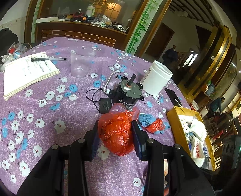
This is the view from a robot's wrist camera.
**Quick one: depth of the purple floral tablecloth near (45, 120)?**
13.6 cm

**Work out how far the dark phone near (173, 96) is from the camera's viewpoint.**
39.1 cm

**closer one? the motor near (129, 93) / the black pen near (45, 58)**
the motor

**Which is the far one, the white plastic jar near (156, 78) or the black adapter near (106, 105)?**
the white plastic jar

